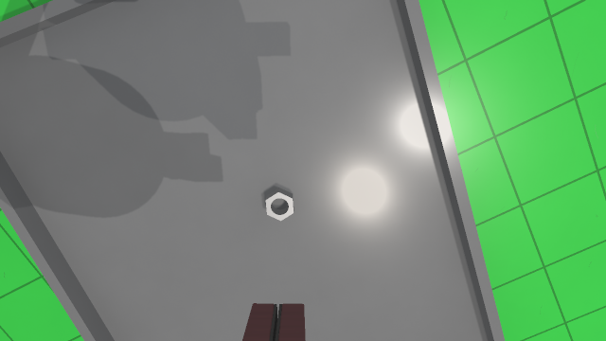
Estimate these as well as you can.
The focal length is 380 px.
The tray at x=199, y=151 is at a depth of 224 millimetres.
Measured from the camera, pixel x=527, y=99 is 221 millimetres away.
The picture puts pixel x=295, y=267 at a depth of 247 millimetres.
Measured from the camera, the nut at x=279, y=212 is 231 millimetres away.
Pixel x=145, y=340 appears at a camera distance of 261 millimetres.
Pixel x=435, y=284 is at a depth of 252 millimetres.
